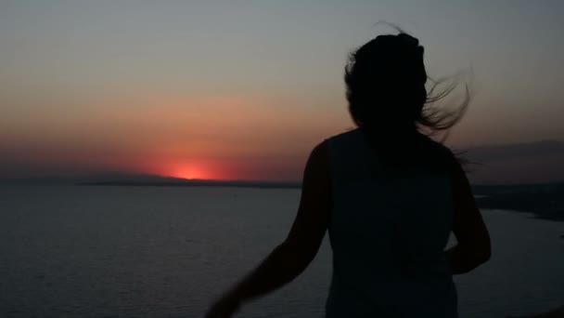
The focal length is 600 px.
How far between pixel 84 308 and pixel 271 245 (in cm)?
3538

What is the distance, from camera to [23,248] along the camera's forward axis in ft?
222

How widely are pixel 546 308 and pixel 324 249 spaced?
37.9m

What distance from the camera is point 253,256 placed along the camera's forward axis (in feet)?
200

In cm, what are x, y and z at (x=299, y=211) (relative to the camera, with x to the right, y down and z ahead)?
(4, 13, 151)

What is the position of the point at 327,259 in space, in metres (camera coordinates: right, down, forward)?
(4.49, 9.83, 58.84)

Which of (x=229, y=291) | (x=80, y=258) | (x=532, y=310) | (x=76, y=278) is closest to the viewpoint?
(x=229, y=291)

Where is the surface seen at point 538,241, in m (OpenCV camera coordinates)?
(29.63, 9.48, 69.56)

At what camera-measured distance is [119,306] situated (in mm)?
37031

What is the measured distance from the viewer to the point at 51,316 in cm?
3341

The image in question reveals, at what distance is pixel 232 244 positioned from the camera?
237 feet

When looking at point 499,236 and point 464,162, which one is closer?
point 464,162

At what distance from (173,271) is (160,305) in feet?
49.1

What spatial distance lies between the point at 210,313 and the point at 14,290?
45.6 meters

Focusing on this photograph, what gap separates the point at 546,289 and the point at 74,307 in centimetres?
3025

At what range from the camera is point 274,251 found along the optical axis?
1504 millimetres

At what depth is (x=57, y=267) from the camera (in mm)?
53219

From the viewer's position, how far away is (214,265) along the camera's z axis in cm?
5428

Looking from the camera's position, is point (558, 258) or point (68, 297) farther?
point (558, 258)

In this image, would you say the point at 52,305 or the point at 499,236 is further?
the point at 499,236

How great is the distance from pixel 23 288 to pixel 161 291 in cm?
990

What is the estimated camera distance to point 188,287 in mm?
43000

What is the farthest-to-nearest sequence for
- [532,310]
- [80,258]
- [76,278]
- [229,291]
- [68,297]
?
[80,258]
[76,278]
[68,297]
[532,310]
[229,291]
